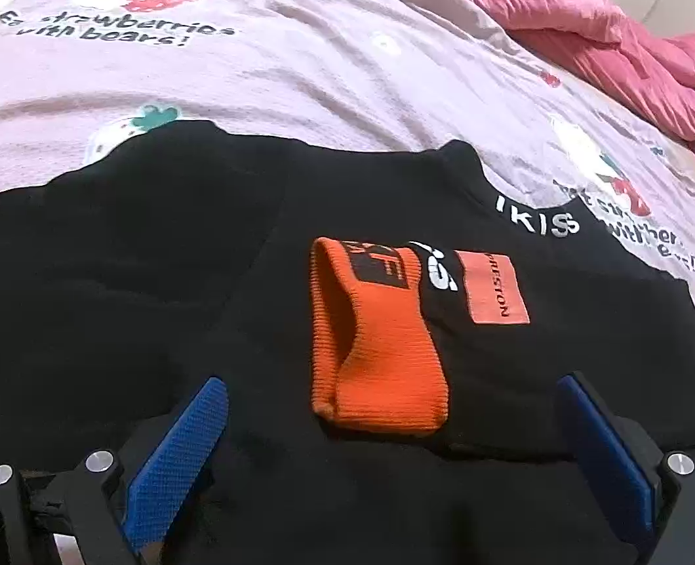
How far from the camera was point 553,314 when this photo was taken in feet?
0.72

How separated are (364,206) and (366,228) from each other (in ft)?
0.06

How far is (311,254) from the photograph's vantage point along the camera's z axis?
0.573ft

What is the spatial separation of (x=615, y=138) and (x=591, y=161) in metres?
0.16

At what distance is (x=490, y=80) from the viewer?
41.4 centimetres

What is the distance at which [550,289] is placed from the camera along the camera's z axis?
0.759 feet

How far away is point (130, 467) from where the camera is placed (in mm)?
71

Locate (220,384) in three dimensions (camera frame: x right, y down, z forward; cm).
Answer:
(-3.8, 3.0, 11.3)

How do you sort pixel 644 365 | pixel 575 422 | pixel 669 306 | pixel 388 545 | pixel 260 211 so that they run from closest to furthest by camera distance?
pixel 575 422 < pixel 388 545 < pixel 260 211 < pixel 644 365 < pixel 669 306

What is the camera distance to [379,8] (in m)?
0.40

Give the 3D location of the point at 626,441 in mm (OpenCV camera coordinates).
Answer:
(60, 36, 68)

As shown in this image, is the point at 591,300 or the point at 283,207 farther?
the point at 591,300

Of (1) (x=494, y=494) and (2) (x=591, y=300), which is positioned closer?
(1) (x=494, y=494)

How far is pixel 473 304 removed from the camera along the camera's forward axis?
0.20 metres

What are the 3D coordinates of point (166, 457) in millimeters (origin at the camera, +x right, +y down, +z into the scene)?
(-41, 39, 78)

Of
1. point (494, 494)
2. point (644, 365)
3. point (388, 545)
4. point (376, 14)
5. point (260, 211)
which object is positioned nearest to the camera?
point (388, 545)

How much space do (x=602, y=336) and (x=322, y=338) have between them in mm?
185

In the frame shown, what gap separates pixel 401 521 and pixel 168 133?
192mm

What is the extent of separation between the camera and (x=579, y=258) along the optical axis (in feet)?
0.87

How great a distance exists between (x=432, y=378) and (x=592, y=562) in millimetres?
123

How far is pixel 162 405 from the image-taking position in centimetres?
11.7

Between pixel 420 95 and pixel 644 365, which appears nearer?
pixel 644 365

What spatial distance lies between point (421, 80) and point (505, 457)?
1.091 ft
